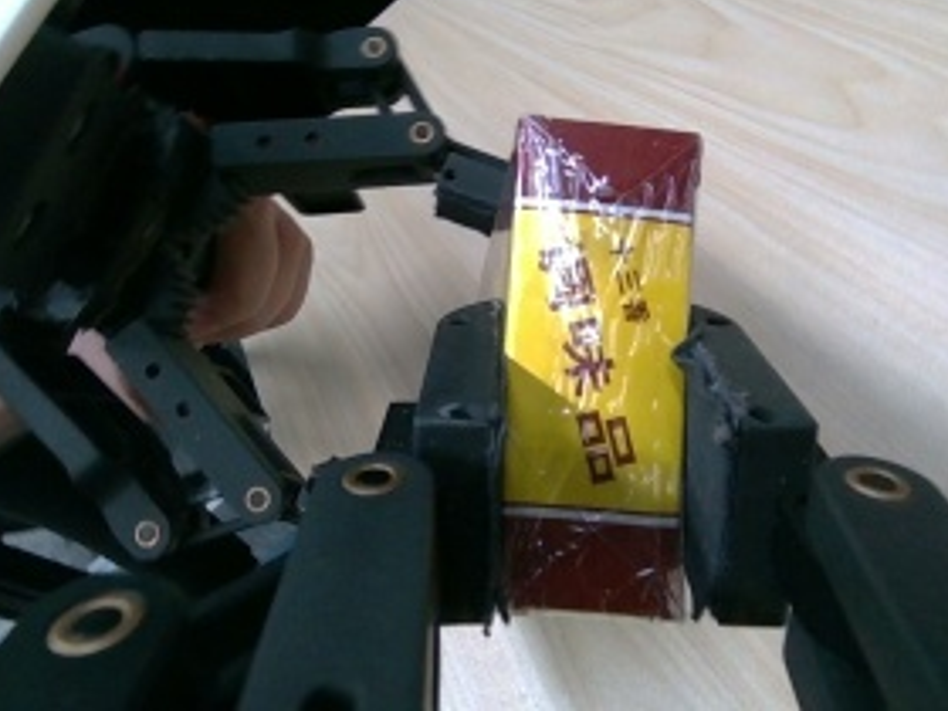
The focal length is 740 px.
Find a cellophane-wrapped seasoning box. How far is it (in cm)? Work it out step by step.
Position in the image: (604, 184)
Endpoints: (588, 611), (607, 124)
Size in pixels = √((607 - 588)² + (611 - 124)²) = 487 px
True size ≈ 6.0 cm
Distance = focal length × true size / size in pixels = 740 × 6.0 / 487 = 9.1 cm
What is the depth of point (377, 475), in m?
0.072
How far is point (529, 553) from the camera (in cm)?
8.8
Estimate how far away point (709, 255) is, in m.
0.242
